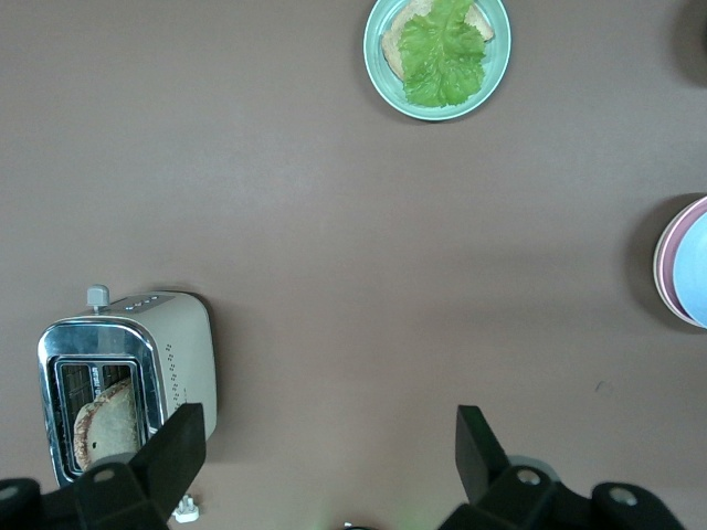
Q1. depth of the pink plate at x=665, y=266
Answer in cm.
A1. 58.8 centimetres.

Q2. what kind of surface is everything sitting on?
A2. a plain greyish-beige surface

Q3. Can you measure the pink plate at x=665, y=266 to pixel x=523, y=118 in cm?
A3. 28.5 centimetres.

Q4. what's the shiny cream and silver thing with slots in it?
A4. it's a toaster.

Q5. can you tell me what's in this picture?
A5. a toaster with a slice of bread in it sits near dark gripper fingers, with a plate of bread and lettuce at the top and some stacked round dishes at the right edge.

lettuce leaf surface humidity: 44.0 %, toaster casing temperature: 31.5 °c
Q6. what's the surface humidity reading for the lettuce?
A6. the lettuce's surface humidity reads 44.0 %.

